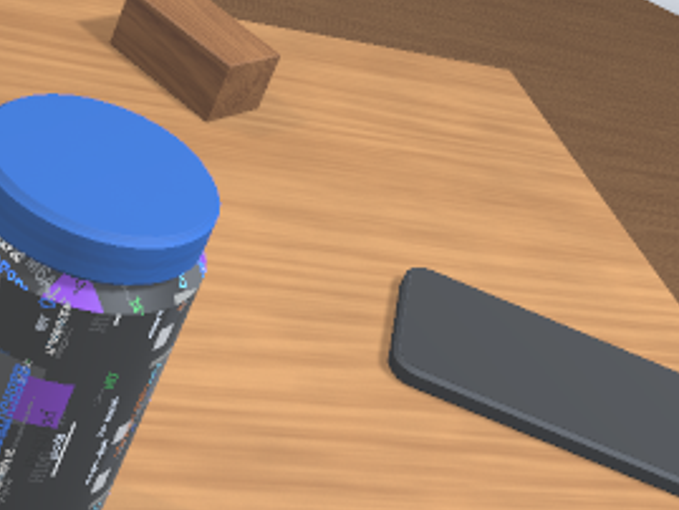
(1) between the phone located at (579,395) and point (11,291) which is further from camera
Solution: The phone located at (579,395)
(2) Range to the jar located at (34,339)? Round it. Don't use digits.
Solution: Forty-one centimetres
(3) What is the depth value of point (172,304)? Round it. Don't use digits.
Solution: Forty-two centimetres
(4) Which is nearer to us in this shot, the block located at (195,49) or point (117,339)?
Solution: Point (117,339)
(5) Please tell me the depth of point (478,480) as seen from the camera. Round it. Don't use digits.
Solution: Fifty-nine centimetres
